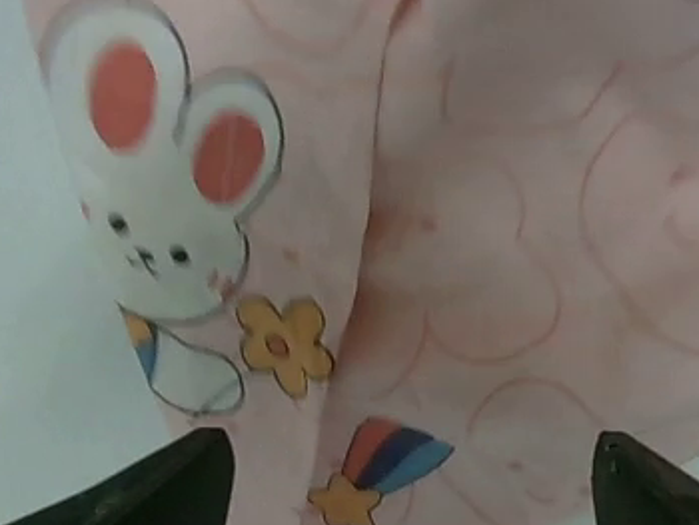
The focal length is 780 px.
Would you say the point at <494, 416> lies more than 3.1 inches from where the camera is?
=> Yes
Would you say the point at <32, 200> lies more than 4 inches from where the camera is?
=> Yes
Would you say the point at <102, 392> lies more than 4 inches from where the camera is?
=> Yes
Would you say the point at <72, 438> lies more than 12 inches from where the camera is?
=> No
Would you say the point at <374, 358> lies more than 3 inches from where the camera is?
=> Yes
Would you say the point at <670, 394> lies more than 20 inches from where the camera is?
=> No
